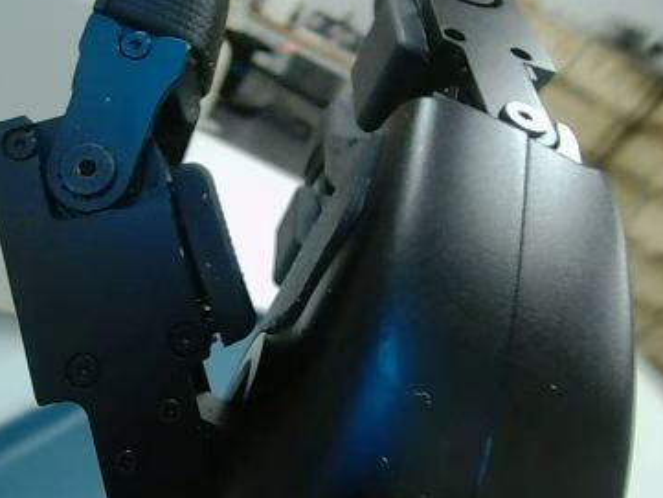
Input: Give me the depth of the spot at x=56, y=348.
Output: 6.8 centimetres
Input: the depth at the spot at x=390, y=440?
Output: 5.6 centimetres
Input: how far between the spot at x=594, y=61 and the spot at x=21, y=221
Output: 389.8 centimetres
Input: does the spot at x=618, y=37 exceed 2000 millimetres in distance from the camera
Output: yes
